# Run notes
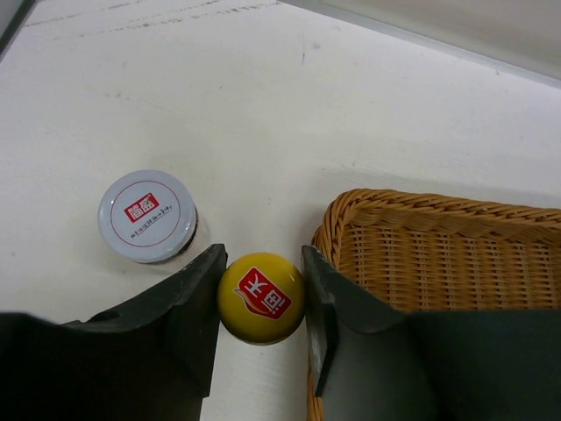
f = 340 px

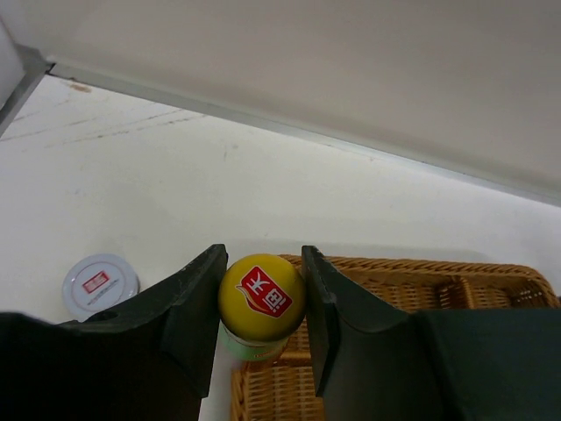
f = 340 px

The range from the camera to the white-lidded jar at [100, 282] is thirty centimetres.
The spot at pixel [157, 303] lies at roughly eight centimetres from the camera.
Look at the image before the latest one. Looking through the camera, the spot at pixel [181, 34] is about thirty-seven centimetres away.
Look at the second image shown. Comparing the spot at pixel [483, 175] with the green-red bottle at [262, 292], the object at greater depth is the spot at pixel [483, 175].
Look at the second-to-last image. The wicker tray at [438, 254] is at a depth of thirty-two centimetres.
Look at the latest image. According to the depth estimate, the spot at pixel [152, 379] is six centimetres from the camera.
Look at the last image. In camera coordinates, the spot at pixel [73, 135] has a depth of forty-seven centimetres.
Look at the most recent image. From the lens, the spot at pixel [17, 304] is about thirty-seven centimetres away.
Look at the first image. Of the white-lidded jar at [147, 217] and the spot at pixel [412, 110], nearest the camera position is the white-lidded jar at [147, 217].
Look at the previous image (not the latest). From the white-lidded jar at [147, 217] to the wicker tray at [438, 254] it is twenty-six centimetres.
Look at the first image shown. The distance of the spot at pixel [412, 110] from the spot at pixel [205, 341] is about thirty-five centimetres.
